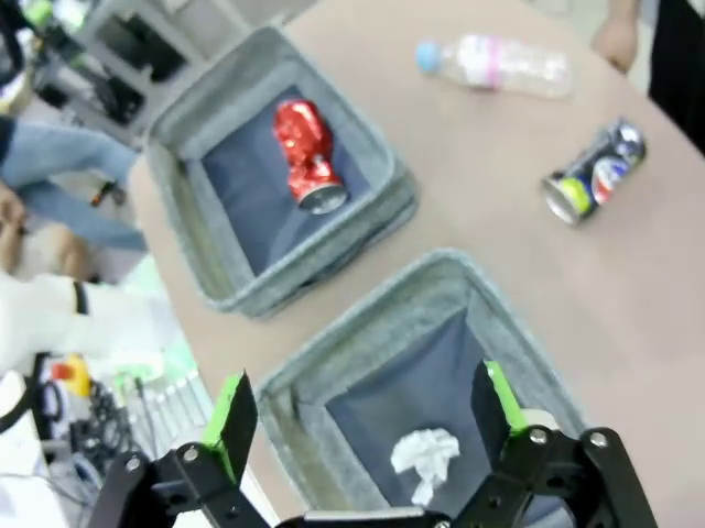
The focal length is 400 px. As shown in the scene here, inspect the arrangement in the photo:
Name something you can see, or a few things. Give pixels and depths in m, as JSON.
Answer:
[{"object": "dark can", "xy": [594, 175], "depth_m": 0.296}, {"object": "paper ball", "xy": [429, 460], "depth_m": 0.309}]

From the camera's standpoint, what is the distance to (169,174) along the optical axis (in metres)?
0.44

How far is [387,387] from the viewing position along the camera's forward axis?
359 millimetres

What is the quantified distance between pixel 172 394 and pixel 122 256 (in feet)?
4.78

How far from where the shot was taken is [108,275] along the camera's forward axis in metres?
1.81

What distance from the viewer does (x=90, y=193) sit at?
6.413ft

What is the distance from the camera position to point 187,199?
0.47 meters

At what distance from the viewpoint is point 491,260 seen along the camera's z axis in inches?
14.10

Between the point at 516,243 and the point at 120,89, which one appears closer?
the point at 516,243

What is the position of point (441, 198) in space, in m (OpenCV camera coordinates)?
(0.089, -0.075, 0.387)

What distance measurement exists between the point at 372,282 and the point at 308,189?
0.357ft

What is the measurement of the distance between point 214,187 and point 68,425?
62.9 cm

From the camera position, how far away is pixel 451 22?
428 mm

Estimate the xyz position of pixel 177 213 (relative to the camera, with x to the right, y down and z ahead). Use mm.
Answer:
(-188, -66, 408)

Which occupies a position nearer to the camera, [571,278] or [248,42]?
[571,278]

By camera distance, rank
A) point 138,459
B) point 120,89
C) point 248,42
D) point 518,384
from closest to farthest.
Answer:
1. point 138,459
2. point 518,384
3. point 248,42
4. point 120,89

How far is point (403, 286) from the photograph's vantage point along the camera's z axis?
31.1 centimetres

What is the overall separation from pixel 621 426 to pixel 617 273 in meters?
0.14
